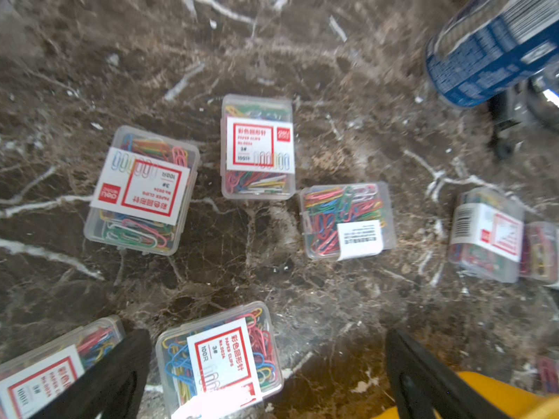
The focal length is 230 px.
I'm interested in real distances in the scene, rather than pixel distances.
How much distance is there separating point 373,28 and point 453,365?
0.307 metres

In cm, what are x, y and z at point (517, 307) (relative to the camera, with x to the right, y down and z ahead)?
(23.4, 9.0, 24.5)

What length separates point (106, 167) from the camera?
0.134 m

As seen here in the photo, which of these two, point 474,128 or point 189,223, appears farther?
point 474,128

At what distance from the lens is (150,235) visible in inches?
5.51

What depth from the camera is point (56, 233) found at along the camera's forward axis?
14.3cm

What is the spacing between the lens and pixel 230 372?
0.464ft

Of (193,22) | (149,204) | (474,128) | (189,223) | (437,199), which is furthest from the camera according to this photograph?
(474,128)

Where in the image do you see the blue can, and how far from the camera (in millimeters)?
(500, 54), 202 millimeters

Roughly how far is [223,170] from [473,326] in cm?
25.9

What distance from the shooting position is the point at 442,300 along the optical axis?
0.221m

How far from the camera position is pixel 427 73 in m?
0.251

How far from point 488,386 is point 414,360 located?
17.2cm

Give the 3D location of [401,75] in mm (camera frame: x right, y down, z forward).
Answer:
(123, -128, 245)

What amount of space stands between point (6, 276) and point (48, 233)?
3.1cm

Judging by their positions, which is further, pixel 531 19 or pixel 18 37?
pixel 531 19

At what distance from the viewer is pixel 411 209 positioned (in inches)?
8.85

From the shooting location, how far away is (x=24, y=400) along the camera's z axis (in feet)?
0.363
